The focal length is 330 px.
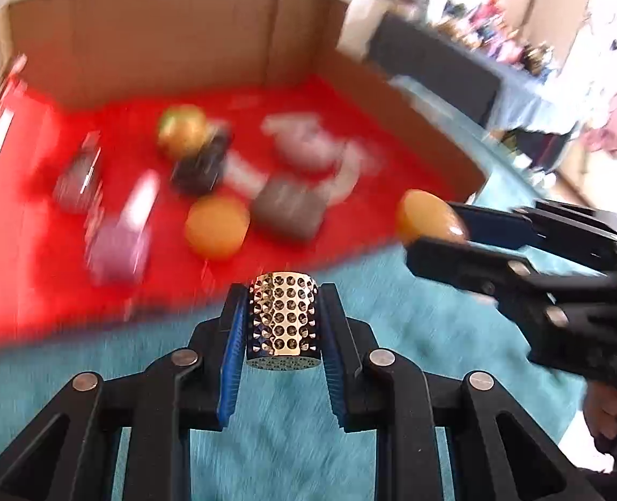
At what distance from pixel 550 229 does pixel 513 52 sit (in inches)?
70.35

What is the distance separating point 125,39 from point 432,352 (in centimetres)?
36.4

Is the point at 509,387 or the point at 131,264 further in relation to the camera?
the point at 509,387

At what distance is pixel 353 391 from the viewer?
0.247 feet

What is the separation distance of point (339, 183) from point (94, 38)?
0.268 metres

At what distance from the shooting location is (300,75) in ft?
1.188

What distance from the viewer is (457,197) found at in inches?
10.24

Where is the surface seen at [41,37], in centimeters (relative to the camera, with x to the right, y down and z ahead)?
(-23.7, -18.3, 17.4)

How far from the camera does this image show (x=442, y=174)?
267 mm

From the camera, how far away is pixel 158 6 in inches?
8.61

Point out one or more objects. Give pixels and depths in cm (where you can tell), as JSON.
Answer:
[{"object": "teal rug", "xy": [15, 377]}, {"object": "studded metal cylinder", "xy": [282, 316], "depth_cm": 10.5}]

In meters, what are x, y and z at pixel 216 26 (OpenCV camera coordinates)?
(-0.089, -0.223, 0.266)

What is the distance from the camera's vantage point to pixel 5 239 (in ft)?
0.448

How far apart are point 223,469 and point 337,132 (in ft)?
1.038

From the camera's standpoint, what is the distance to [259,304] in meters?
0.109

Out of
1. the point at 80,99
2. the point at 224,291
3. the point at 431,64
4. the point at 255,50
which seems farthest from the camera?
the point at 431,64

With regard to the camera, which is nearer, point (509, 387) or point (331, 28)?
point (509, 387)

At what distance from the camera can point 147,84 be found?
0.278 m
